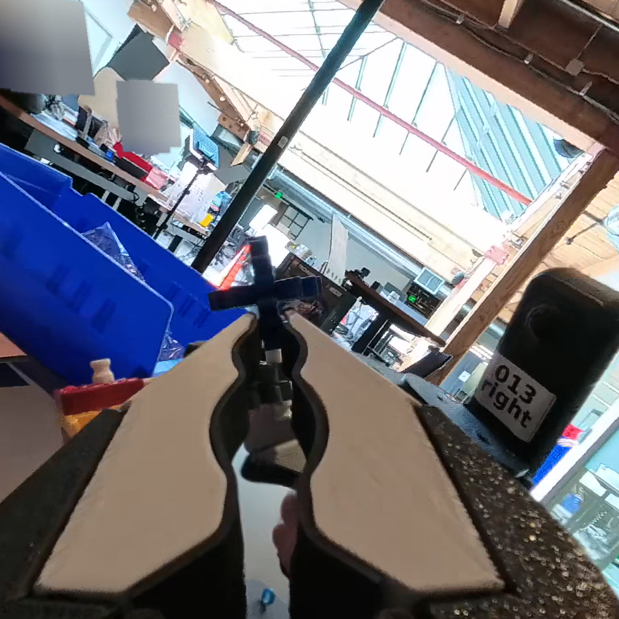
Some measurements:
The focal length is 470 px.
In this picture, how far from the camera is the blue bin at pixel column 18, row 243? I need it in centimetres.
35.1 centimetres
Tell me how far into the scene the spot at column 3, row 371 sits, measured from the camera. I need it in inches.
12.2 inches
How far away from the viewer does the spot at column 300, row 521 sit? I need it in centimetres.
6.9 centimetres
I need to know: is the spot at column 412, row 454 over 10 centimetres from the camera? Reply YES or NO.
NO
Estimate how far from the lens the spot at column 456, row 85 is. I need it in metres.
5.339 metres
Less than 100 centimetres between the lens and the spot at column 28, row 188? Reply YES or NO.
YES
